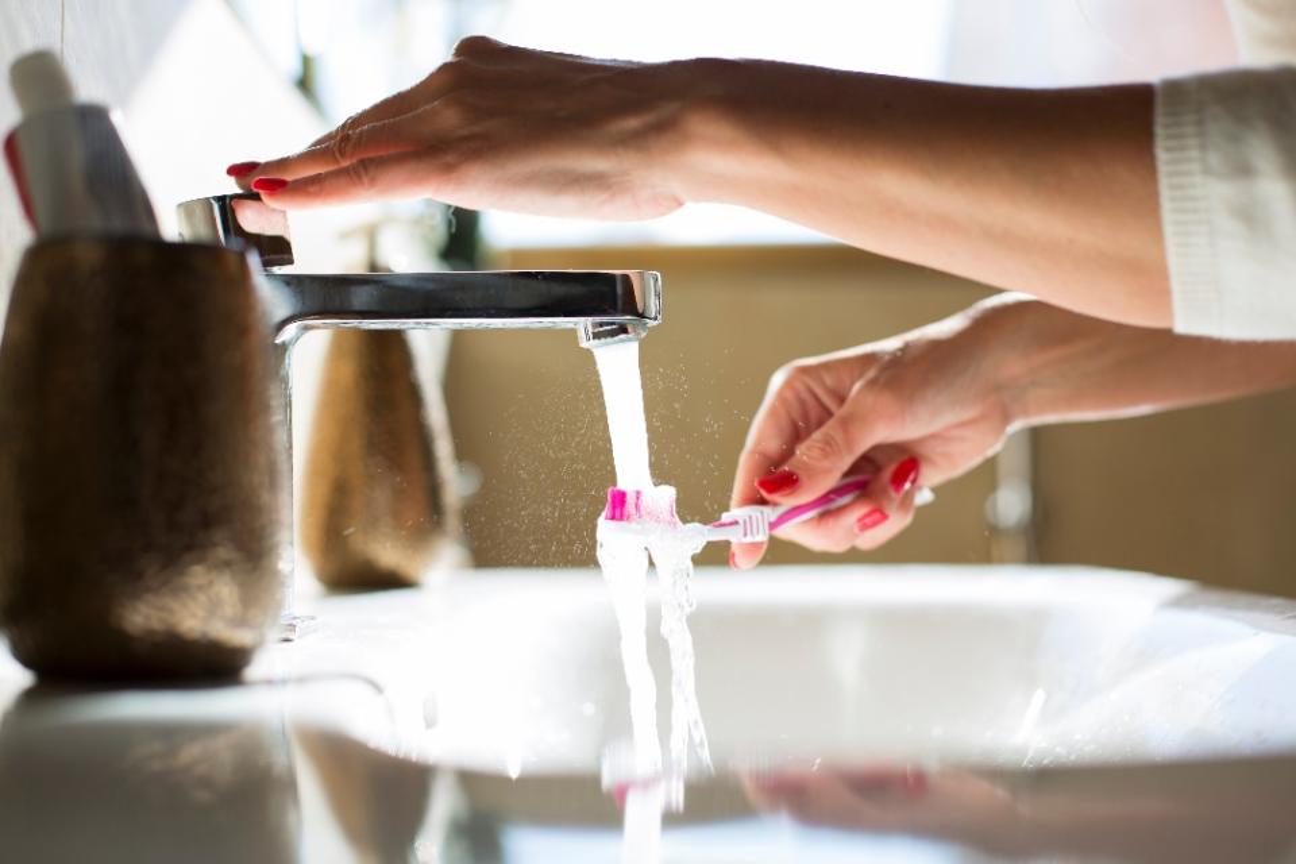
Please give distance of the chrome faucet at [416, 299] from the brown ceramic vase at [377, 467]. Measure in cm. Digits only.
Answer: 19.9
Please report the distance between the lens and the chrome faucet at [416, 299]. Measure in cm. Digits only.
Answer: 65.8
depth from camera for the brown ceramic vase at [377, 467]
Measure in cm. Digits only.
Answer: 84.3
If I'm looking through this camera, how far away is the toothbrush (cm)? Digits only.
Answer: 77.2
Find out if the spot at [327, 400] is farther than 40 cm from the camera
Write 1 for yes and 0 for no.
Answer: 1
